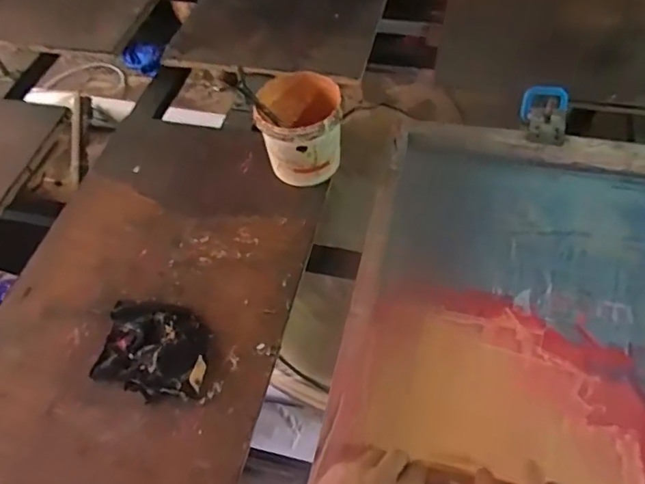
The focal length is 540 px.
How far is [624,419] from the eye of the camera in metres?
0.608

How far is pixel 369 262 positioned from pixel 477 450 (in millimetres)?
260

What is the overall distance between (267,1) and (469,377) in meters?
0.900

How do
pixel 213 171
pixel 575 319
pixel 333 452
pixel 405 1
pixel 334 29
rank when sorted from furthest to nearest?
pixel 405 1, pixel 334 29, pixel 213 171, pixel 575 319, pixel 333 452

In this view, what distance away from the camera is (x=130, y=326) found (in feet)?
2.319

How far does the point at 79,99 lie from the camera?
225.5cm

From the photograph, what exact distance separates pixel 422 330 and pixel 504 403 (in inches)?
5.01

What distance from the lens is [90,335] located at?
0.724 metres

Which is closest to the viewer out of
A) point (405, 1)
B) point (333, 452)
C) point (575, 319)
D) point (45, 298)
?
point (333, 452)

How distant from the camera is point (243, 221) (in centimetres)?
81.8

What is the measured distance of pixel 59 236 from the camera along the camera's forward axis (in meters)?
0.818

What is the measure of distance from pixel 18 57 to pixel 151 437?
93.7 centimetres

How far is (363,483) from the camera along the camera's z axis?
464 millimetres

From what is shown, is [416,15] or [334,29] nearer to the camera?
[334,29]

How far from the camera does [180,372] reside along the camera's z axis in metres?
0.659

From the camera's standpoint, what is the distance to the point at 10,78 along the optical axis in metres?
1.118

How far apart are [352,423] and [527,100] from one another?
0.611m

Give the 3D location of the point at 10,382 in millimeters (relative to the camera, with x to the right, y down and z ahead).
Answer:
(-385, 173, 668)

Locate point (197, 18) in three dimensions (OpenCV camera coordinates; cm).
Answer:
(-26.1, -46.7, 113.1)

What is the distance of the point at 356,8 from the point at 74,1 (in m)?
0.683

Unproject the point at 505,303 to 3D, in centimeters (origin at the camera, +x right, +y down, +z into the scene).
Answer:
(23.9, 8.0, 70.6)

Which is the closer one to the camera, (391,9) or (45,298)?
(45,298)

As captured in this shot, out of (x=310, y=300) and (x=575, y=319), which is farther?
(x=310, y=300)
